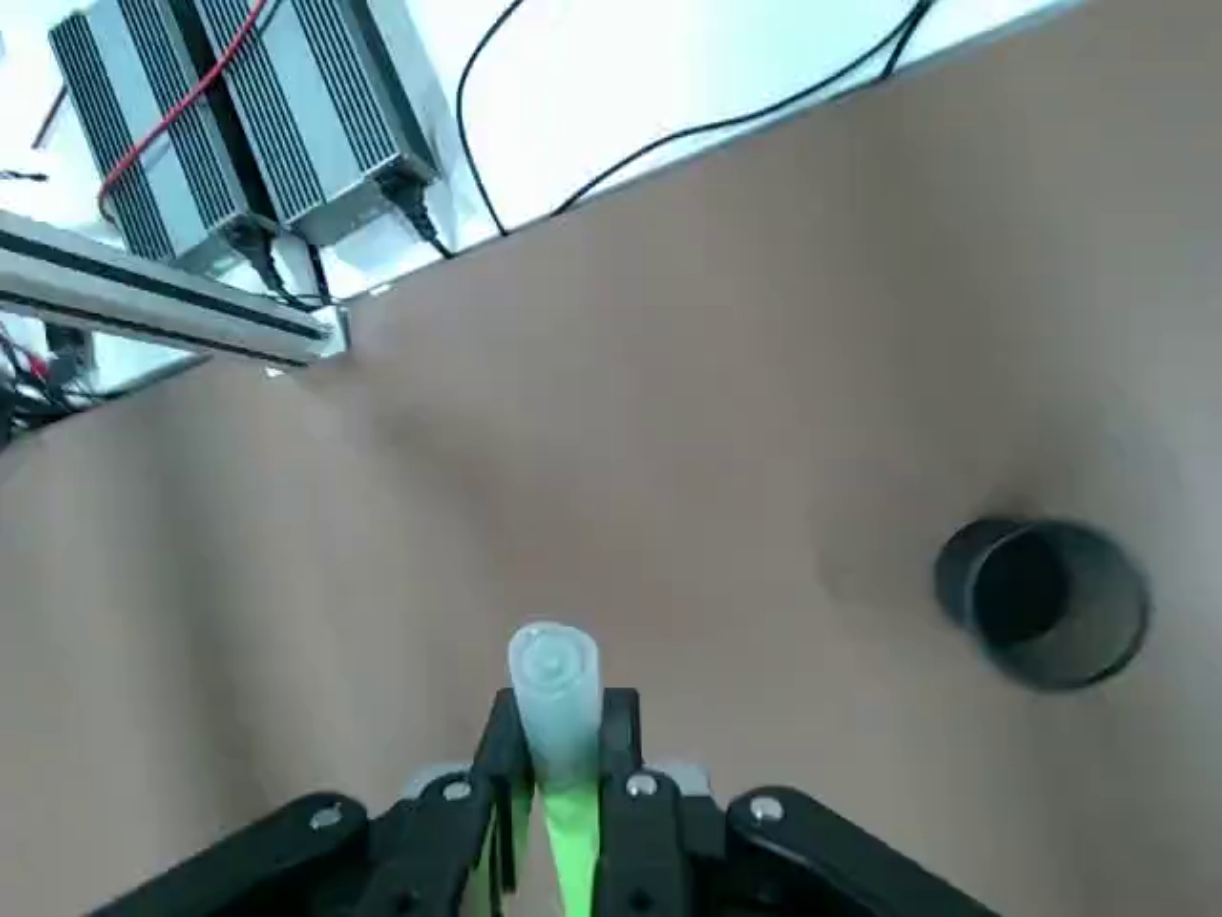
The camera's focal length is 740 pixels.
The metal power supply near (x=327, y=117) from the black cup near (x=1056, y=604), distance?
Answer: 616 millimetres.
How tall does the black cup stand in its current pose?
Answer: 102 millimetres.
